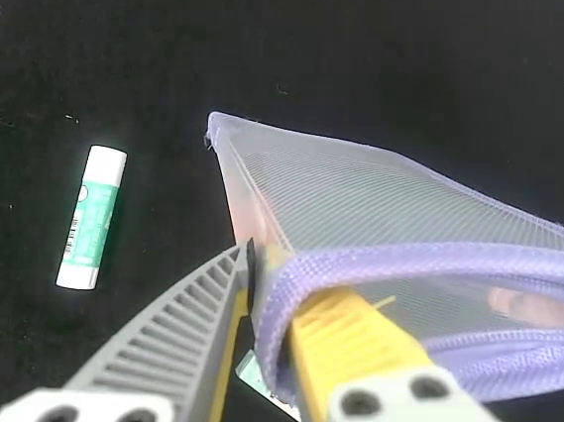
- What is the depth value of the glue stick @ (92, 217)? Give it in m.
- 0.264 m
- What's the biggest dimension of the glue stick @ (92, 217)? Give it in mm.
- 83 mm
